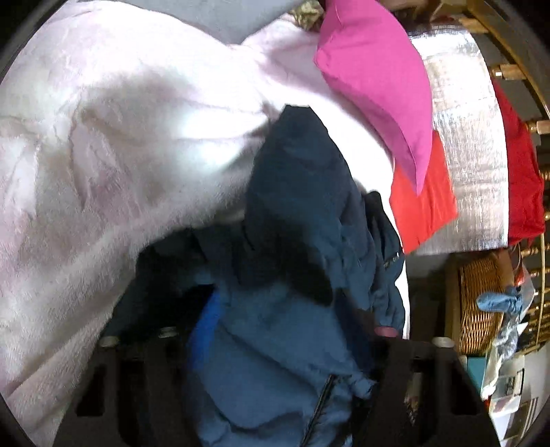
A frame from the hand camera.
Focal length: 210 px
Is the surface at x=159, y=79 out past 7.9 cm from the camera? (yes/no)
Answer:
Yes.
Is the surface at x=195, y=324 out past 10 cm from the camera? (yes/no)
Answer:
No.
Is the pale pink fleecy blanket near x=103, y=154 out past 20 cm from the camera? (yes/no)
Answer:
No.
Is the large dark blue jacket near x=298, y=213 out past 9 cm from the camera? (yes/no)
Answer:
Yes.
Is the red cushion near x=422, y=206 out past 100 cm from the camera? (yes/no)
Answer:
No.
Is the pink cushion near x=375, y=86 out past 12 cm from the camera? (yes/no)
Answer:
Yes.
